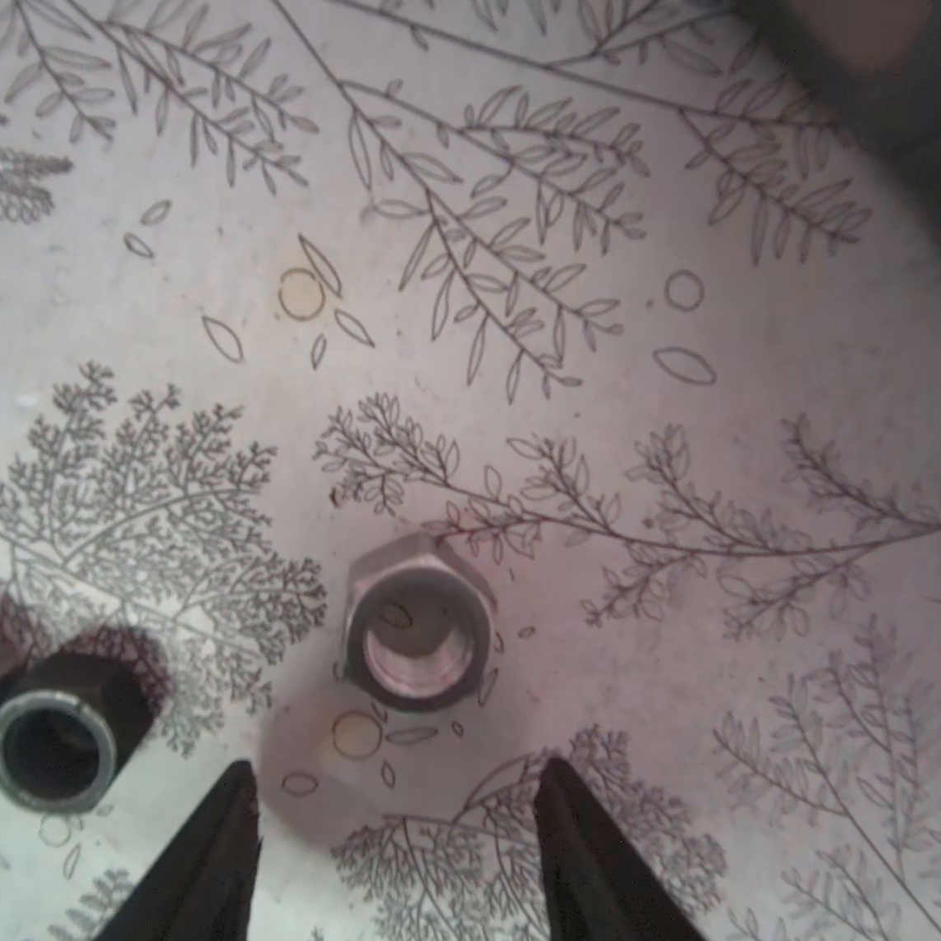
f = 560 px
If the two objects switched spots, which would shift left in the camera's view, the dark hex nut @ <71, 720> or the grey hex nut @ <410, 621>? The grey hex nut
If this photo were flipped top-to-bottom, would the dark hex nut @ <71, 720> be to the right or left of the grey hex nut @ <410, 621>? Left
